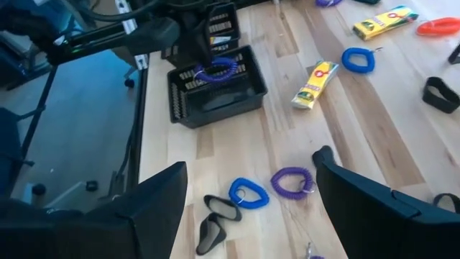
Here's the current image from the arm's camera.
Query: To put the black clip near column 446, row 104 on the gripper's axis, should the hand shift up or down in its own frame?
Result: down
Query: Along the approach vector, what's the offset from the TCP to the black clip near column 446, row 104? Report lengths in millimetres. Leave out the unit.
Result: 213
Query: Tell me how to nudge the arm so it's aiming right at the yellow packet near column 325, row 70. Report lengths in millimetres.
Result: 135 to the right / 13 up
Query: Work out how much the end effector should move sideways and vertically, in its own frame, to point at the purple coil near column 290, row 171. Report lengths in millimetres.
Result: 68 to the right / 116 down
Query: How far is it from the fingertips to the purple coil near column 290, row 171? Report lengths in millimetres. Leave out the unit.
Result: 236
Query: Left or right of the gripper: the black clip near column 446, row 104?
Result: right
